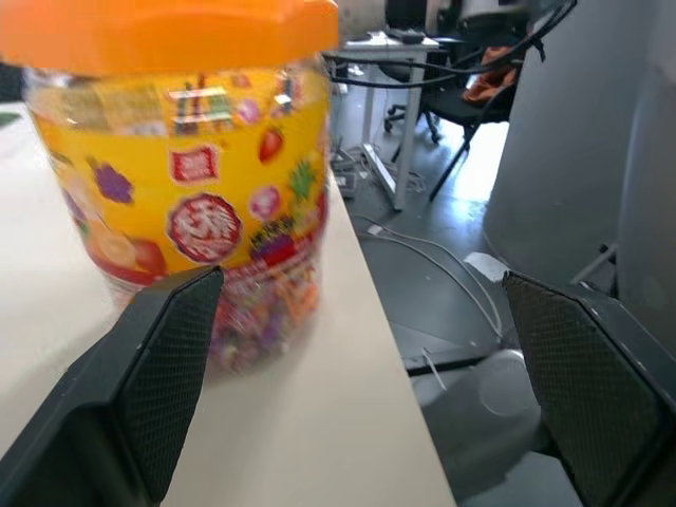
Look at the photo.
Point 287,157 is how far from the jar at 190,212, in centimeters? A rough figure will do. 4 cm
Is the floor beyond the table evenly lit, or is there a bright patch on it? There's a bright, glaring patch
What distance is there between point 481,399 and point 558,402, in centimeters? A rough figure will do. 38 cm
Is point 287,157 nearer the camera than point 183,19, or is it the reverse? point 183,19
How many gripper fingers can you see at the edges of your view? Two
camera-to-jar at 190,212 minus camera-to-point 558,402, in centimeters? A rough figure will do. 8 cm
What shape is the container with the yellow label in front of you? It is roughly cylindrical, like a wide tub.
